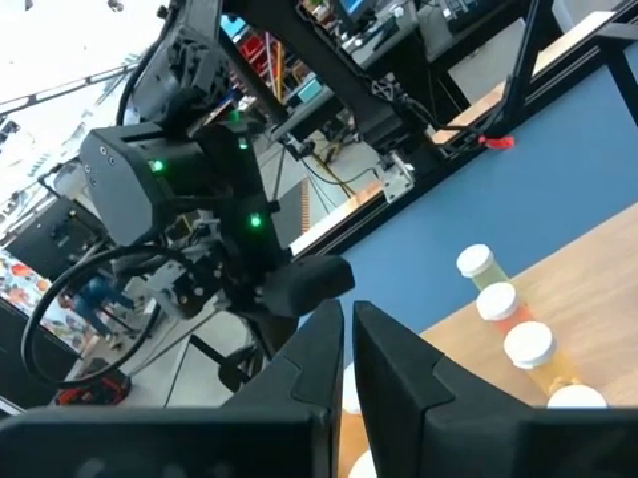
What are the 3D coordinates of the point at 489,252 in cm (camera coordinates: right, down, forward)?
(12.4, 1.0, 31.6)

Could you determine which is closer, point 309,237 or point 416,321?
point 416,321

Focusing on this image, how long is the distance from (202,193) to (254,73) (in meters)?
0.864

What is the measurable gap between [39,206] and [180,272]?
4194 millimetres

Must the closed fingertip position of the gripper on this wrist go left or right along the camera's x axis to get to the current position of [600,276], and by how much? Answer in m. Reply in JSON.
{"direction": "right", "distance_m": 0.197}

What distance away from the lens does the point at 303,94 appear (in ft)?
3.728

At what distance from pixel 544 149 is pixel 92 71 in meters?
4.171

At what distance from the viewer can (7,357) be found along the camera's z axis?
138.90 inches

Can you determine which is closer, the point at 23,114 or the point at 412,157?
the point at 412,157

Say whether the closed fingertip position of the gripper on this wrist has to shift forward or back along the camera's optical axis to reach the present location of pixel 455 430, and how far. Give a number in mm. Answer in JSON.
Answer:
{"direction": "back", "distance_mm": 60}

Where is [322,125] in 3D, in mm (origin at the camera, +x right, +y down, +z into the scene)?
(8, -300, 1139)

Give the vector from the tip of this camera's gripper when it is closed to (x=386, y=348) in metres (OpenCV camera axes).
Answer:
(0.005, -0.001, -0.033)

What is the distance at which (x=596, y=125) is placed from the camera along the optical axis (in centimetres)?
50.8

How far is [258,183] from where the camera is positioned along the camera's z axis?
1.128 feet

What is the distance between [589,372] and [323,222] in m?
0.601

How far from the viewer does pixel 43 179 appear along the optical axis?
3.781 m

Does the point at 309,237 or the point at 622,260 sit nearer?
the point at 622,260

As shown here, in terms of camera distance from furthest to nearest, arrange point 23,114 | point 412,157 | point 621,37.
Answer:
1. point 23,114
2. point 412,157
3. point 621,37

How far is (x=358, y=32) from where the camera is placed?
124.6 cm

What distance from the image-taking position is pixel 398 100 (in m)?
0.626

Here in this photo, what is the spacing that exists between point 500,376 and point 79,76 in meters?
4.322

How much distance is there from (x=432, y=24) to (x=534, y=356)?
103.7 centimetres

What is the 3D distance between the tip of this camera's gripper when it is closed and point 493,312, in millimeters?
198

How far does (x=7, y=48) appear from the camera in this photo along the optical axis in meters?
3.298

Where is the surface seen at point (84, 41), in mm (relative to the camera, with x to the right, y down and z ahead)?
(-2024, -1703, 3643)

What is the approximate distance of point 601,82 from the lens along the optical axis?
557mm

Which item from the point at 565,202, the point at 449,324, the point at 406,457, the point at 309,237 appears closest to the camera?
the point at 406,457
